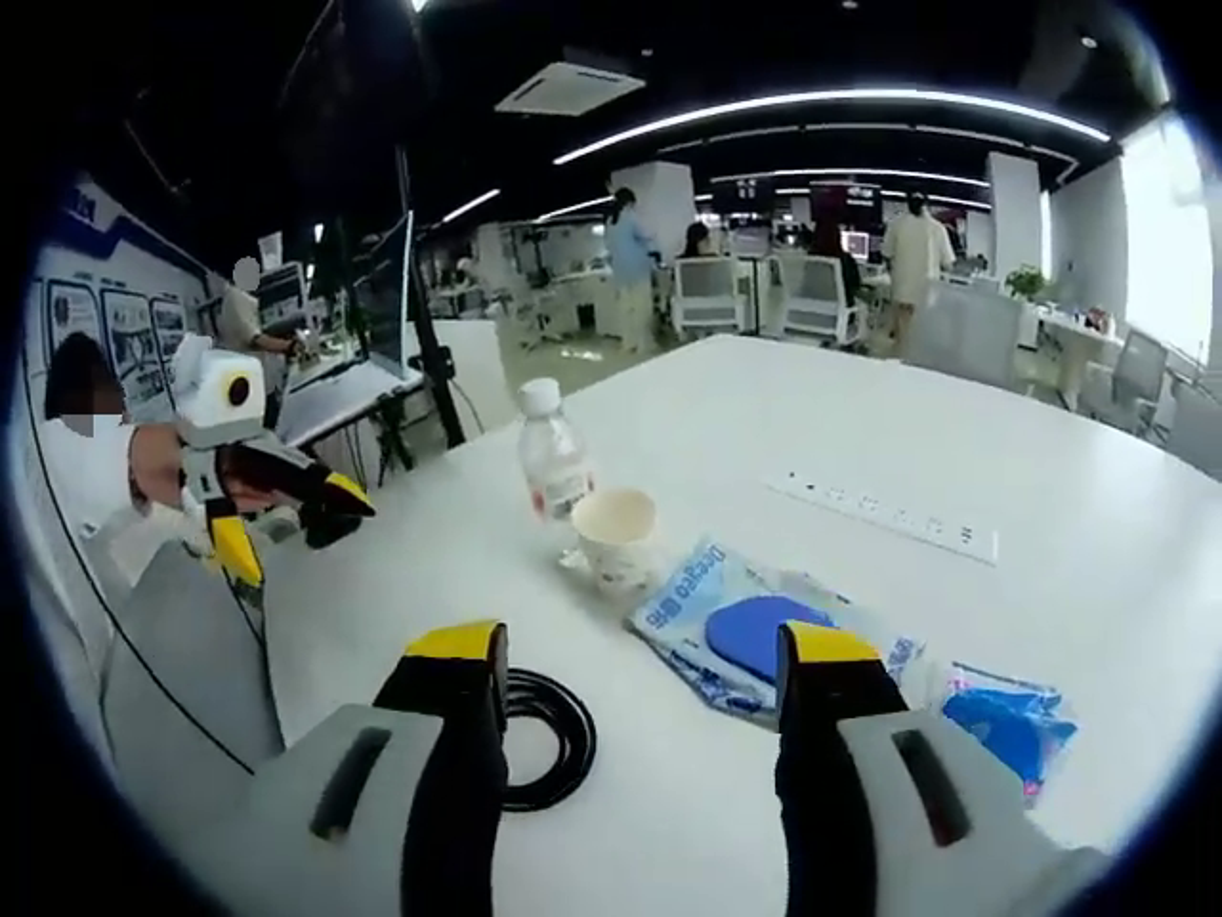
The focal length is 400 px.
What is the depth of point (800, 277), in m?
2.32
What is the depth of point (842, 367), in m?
0.78
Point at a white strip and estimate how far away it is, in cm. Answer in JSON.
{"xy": [600, 144], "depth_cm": 401.0}
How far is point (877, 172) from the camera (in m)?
3.86
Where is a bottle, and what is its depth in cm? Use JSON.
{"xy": [548, 447], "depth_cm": 31.6}
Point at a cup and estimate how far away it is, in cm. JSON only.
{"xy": [613, 520], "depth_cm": 32.2}
